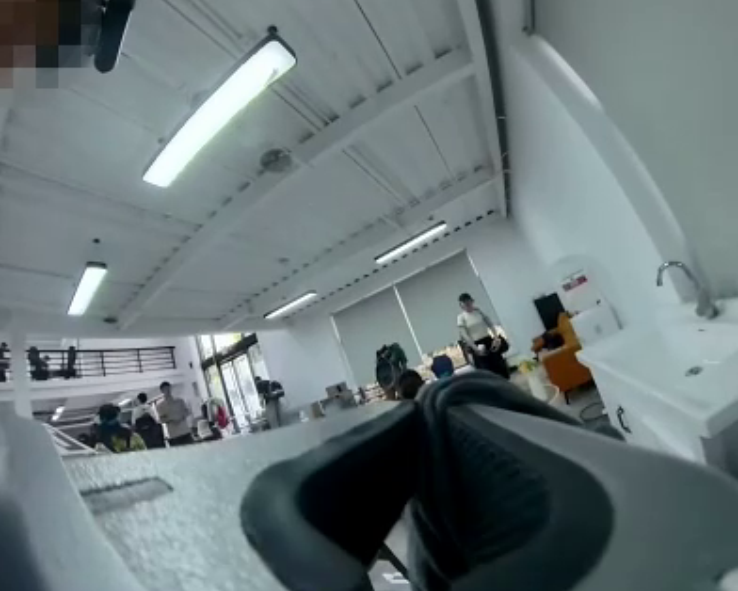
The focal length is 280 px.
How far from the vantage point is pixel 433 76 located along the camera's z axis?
1682 millimetres

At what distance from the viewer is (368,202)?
11.449 feet

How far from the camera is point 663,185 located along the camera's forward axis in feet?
2.659

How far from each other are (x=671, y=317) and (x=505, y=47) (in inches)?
76.12

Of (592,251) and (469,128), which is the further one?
(469,128)

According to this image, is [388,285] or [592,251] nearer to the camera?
[592,251]

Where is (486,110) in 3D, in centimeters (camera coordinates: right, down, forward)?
(100.7, -167.4, 208.9)

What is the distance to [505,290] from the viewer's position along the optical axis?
5.024 meters

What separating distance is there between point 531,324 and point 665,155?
4636mm

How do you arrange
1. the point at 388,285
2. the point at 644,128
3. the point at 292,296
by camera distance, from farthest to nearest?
1. the point at 388,285
2. the point at 292,296
3. the point at 644,128

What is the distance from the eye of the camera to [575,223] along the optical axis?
1833 millimetres

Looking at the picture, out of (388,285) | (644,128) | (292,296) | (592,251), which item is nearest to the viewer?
(644,128)

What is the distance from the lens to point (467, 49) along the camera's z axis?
1554 millimetres

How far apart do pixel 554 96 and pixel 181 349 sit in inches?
318.67

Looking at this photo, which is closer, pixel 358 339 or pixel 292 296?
pixel 292 296

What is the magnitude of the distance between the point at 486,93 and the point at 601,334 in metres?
2.206

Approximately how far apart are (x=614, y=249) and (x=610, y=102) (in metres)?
0.895

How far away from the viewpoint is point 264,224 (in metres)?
3.235

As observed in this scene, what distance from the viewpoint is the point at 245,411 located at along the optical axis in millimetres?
6383

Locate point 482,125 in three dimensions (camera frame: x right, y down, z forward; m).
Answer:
(1.169, -1.832, 2.554)

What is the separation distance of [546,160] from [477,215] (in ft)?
10.911

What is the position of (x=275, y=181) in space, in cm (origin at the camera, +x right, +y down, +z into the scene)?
(-81.6, -94.4, 231.3)

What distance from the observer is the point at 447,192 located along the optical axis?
11.981 ft
